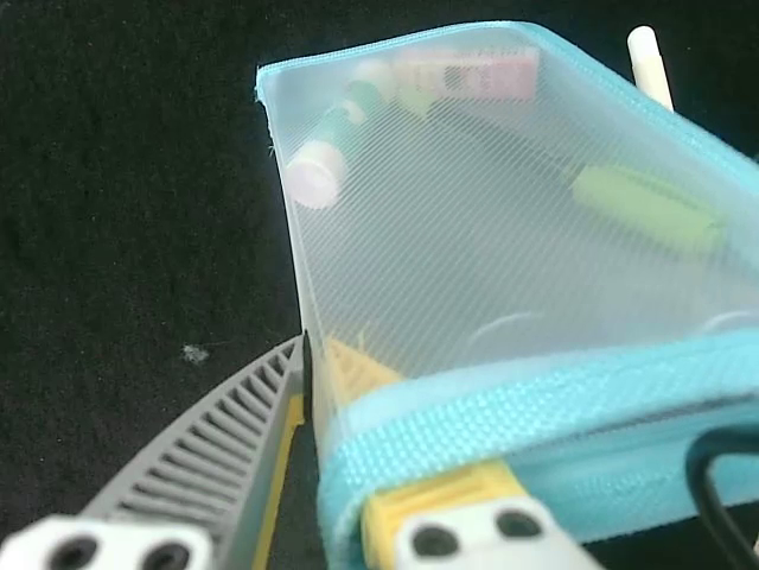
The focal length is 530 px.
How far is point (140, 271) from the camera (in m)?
0.331
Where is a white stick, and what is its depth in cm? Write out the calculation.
Position in the image: (648, 57)
Edge pixels: (633, 74), (663, 67)
Size in pixels = √((663 - 633)² + (74 - 67)²) = 31 px
Physical size ≈ 1.7 cm
Distance from the camera = focal length · physical size / size in pixels = 530 · 1.7 / 31 = 29.1 cm
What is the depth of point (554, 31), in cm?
32.4
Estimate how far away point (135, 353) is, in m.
0.326
